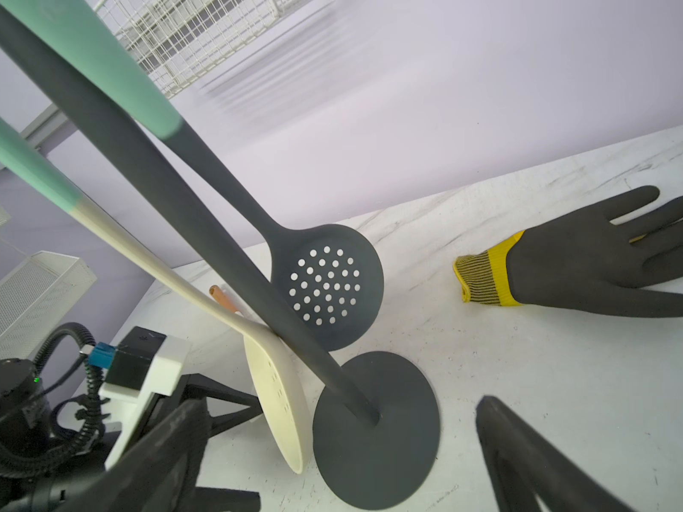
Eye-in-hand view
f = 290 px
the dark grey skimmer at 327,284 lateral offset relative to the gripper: left by 0.01 metres
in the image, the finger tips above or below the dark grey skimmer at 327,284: below
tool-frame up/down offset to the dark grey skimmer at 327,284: down by 0.05 metres
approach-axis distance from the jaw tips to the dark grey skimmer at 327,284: 0.15 metres
